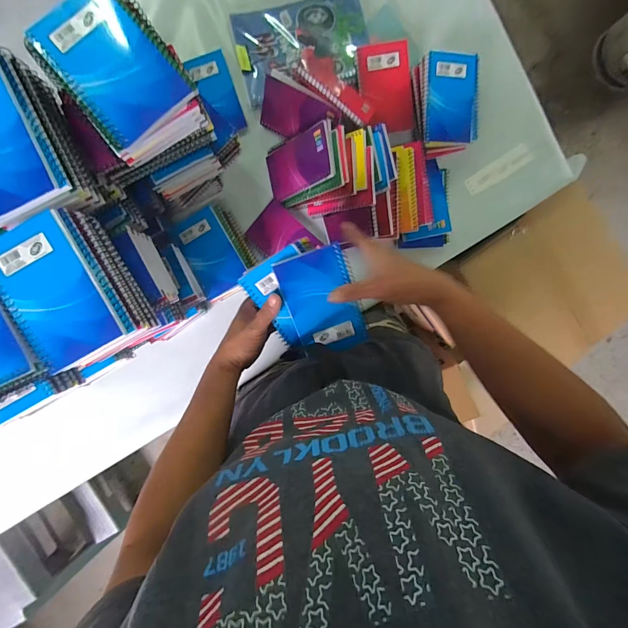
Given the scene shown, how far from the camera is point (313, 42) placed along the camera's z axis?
1.788 ft

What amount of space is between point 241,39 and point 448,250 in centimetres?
50.1

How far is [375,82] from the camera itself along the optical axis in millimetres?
540

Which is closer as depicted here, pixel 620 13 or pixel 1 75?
pixel 1 75

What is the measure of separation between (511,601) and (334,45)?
2.276ft

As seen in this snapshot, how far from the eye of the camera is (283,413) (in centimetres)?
32.3

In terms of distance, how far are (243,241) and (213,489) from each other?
1.386ft

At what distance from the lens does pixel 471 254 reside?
63.4 cm

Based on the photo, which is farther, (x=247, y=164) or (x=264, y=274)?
(x=247, y=164)

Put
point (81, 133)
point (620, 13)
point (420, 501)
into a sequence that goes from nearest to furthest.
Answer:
point (420, 501), point (81, 133), point (620, 13)

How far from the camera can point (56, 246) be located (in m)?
0.30

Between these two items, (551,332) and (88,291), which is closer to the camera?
(88,291)

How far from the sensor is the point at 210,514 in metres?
0.23

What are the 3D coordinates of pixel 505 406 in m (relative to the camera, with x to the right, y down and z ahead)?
(0.193, 0.094, 0.339)

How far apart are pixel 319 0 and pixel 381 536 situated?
29.02 inches

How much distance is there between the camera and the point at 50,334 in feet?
1.02

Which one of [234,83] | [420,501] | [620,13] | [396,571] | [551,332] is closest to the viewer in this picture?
[396,571]

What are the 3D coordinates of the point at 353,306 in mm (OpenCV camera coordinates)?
(47, -9, 402)

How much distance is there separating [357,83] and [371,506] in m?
0.60

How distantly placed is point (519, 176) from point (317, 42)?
411 mm

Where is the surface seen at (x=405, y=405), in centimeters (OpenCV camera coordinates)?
(7.5, 7.5, 27.7)

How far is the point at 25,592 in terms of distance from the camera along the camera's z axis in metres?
1.07

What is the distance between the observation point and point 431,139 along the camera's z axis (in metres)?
0.54
